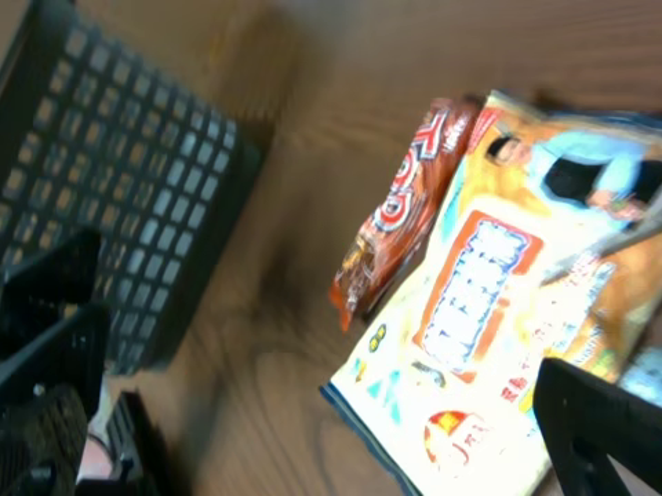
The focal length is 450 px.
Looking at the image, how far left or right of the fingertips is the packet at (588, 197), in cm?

It's 12.5 centimeters to the right.

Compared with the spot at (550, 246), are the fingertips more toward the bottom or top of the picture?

The fingertips are closer to the bottom edge than the spot at (550, 246).

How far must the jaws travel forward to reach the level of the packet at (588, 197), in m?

0.111 meters or so.

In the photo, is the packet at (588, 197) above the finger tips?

Yes.

